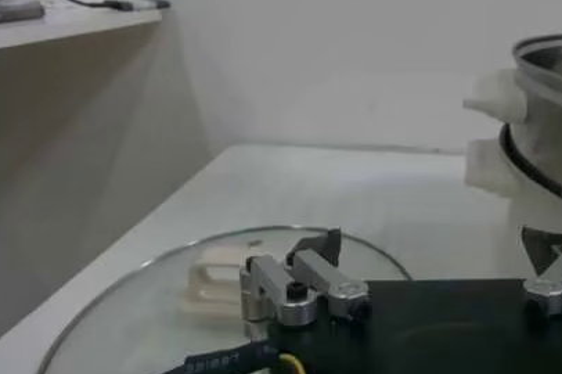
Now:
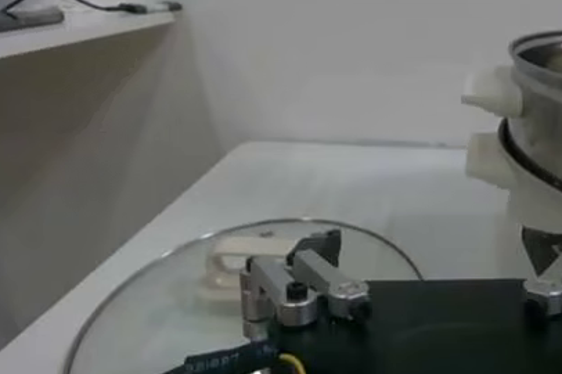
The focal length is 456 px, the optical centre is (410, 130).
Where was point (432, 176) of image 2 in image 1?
[427, 183]
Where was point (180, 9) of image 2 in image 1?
[168, 6]
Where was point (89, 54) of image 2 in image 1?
[72, 52]
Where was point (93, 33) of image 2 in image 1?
[75, 30]
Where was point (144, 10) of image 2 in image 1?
[130, 7]
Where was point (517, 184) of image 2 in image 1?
[518, 192]
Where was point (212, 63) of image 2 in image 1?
[201, 63]
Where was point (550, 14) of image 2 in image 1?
[548, 18]
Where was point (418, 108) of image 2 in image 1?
[413, 113]
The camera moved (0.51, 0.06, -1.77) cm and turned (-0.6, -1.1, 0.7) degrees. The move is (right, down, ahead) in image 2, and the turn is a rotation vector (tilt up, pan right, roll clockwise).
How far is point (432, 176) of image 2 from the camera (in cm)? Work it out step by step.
Same point in image 1: (427, 183)
Lens distortion: small
Corrected for the turn = (427, 183) rotated by (0.6, 1.1, -0.7) degrees = (436, 178)
Parallax in x = 436 - 432 = 4 px, too small to triangulate
Depth by eye ≈ 63.7 cm
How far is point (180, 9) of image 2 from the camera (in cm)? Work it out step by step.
Same point in image 1: (168, 6)
Lens distortion: small
Corrected for the turn = (168, 6) rotated by (0.6, 1.1, -0.7) degrees = (177, 5)
Parallax in y = 5 - 9 = -4 px, too small to triangulate
Depth by eye ≈ 69.5 cm
